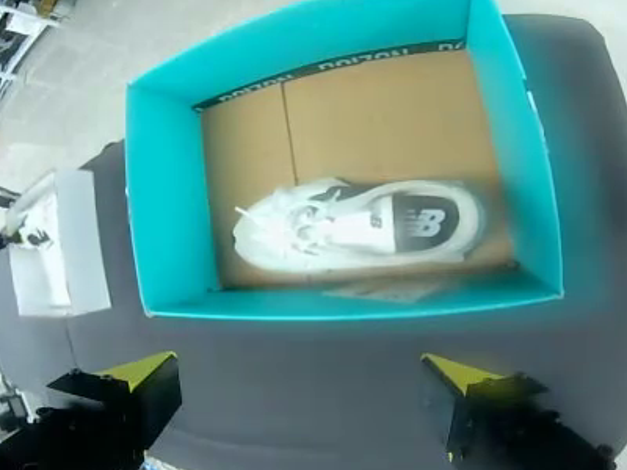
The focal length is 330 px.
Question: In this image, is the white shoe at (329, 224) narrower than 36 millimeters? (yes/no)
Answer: no

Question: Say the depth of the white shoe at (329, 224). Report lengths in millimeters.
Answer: approx. 324 millimeters

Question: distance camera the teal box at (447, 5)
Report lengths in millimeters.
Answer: approx. 246 millimeters

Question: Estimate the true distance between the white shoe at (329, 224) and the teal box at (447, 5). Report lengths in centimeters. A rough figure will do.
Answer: approx. 26 centimeters

